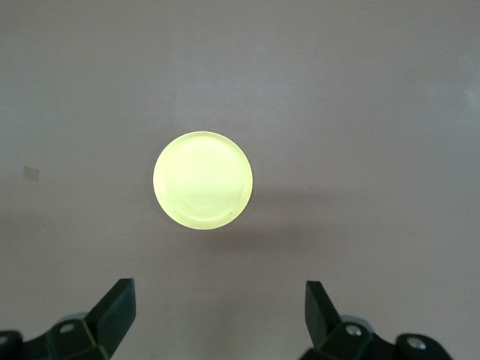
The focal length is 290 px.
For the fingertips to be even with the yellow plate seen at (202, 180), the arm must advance 40.0 centimetres.
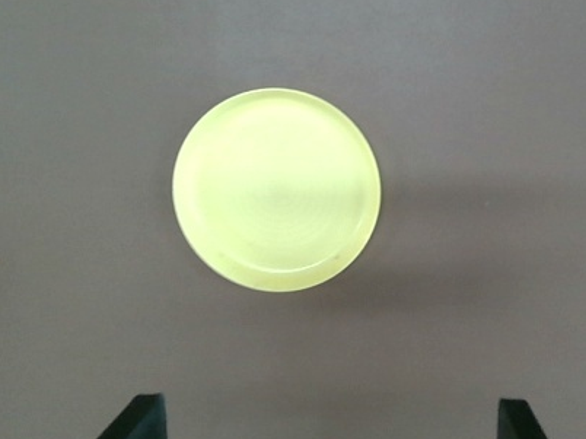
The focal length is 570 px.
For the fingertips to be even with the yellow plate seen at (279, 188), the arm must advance 36.4 centimetres.
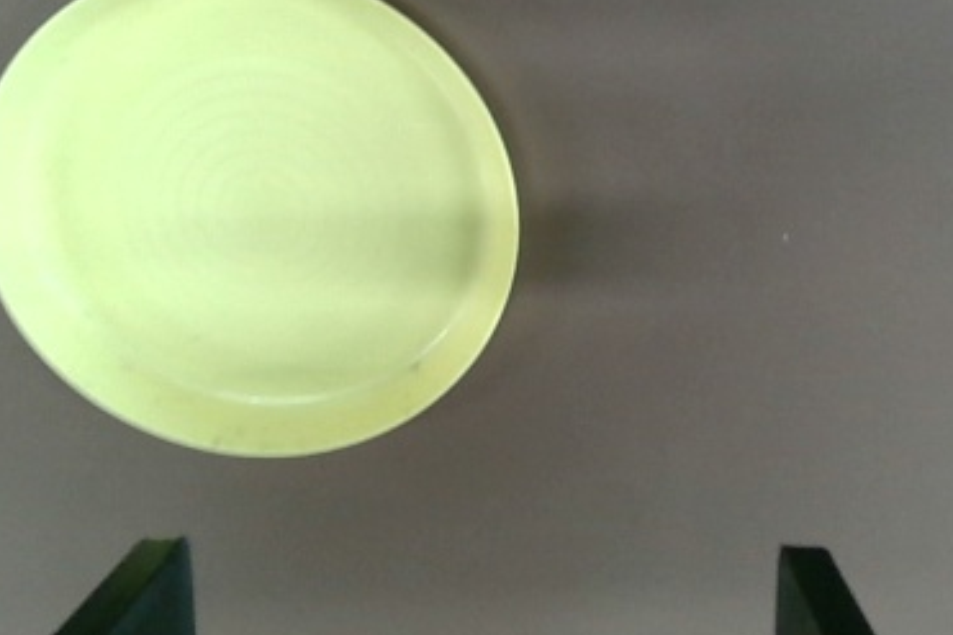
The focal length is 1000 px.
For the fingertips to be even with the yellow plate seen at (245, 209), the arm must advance 20.1 centimetres.
